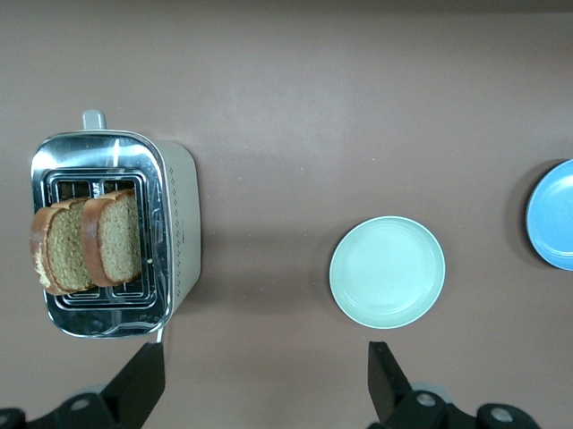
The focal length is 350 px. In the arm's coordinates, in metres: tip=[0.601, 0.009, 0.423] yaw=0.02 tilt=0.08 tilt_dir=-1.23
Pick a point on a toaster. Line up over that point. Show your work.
Toaster: at (92, 161)
Where the gripper would land: (277, 213)
Gap right in the image ~ -0.203 m
Gap up in the image ~ 0.094 m
Image right, in the arm's axes = (cos(yaw), sin(yaw)) = (cos(0.02), sin(0.02)) = (1.000, 0.020)
Image up, in the arm's axes = (-sin(yaw), cos(yaw)) = (-0.020, 1.000)
Move = gap right * image right + gap up * image up = -0.203 * (1.000, 0.020) + 0.094 * (-0.020, 1.000) = (-0.205, 0.090) m
Goal = tip + move = (0.601, 0.009) + (-0.205, 0.090) = (0.396, 0.099) m
Distance to move = sqrt((-0.205)**2 + 0.090**2) = 0.224 m
Lined up before moving (within 0.02 m)? 0.224 >= 0.02, so no
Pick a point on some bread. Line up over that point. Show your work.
Bread: at (110, 221)
Where the gripper would land: (277, 213)
Gap right in the image ~ -0.179 m
Gap up in the image ~ 0.029 m (measured parallel to the ground, though from here the point appears below the landing spot)
Image right, in the arm's axes = (cos(yaw), sin(yaw)) = (cos(0.02), sin(0.02)) = (1.000, 0.020)
Image up, in the arm's axes = (-sin(yaw), cos(yaw)) = (-0.020, 1.000)
Move = gap right * image right + gap up * image up = -0.179 * (1.000, 0.020) + 0.029 * (-0.020, 1.000) = (-0.180, 0.025) m
Goal = tip + move = (0.601, 0.009) + (-0.180, 0.025) = (0.421, 0.034) m
Distance to move = sqrt((-0.180)**2 + 0.025**2) = 0.182 m
Lined up before moving (within 0.02 m)? 0.182 >= 0.02, so no
